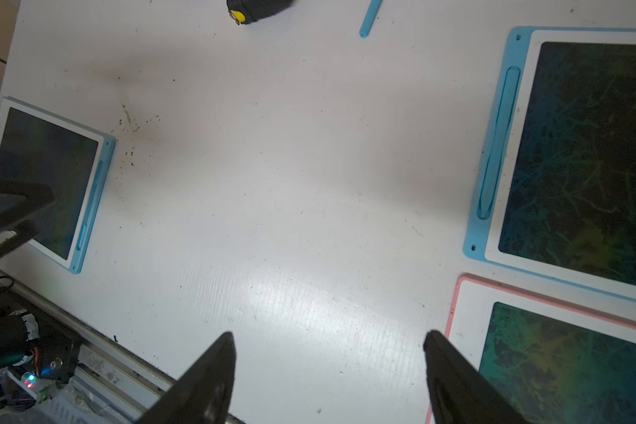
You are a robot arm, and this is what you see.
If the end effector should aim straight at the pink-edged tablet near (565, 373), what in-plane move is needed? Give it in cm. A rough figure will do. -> right by 19, down by 11
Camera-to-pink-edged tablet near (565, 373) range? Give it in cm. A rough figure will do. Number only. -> 20
